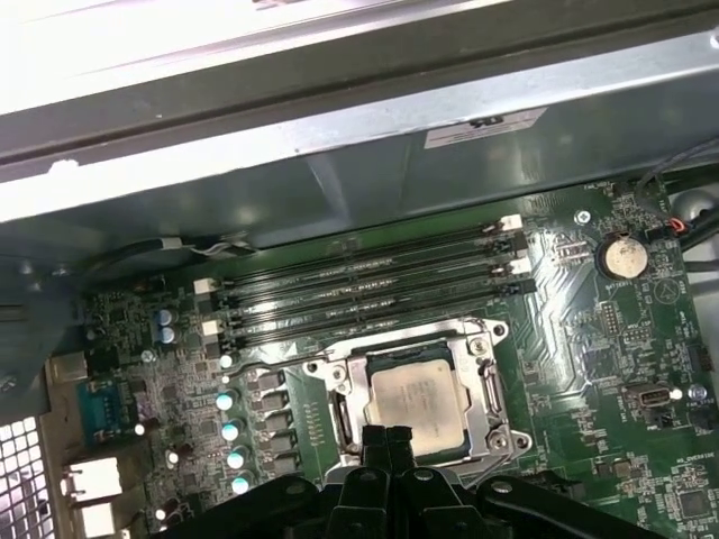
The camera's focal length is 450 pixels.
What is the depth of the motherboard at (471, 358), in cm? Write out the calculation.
True span ≈ 29.6 cm
Opposite edges: (85, 358), (710, 358)
Apparent span = 710 − 85 = 625 px
Distance from the camera = focal length × true span ÷ apparent span = 450 × 29.6 ÷ 625 = 21.3 cm
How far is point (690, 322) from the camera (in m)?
0.216
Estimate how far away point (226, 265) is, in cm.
22.6
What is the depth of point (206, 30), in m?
0.260
